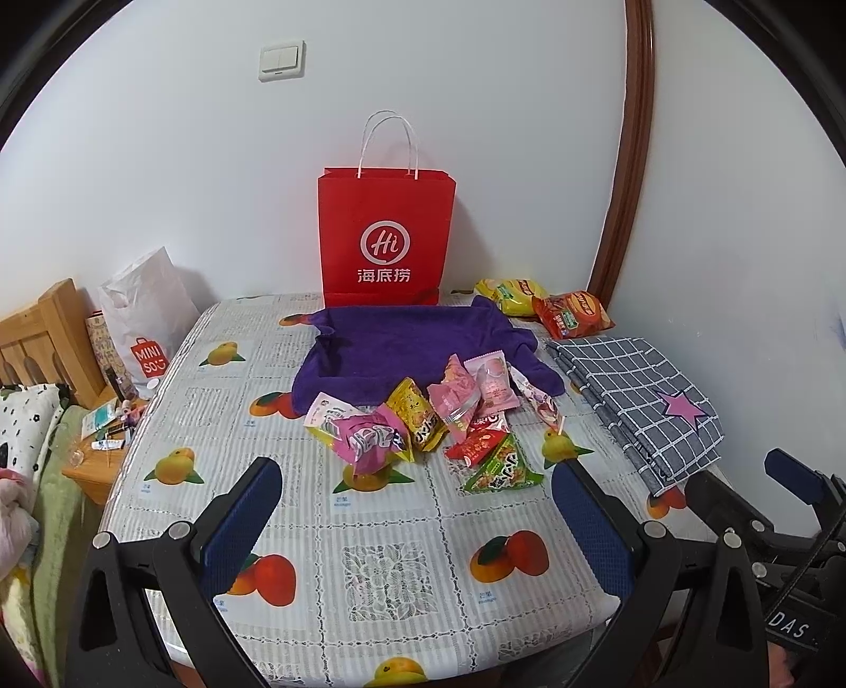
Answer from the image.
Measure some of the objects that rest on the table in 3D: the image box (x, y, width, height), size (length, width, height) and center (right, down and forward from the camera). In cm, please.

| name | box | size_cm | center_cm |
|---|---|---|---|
| green snack bag | [464, 433, 80, 60] | [9.0, 3.1, 6.0] | [9.0, 13.2, 31.6] |

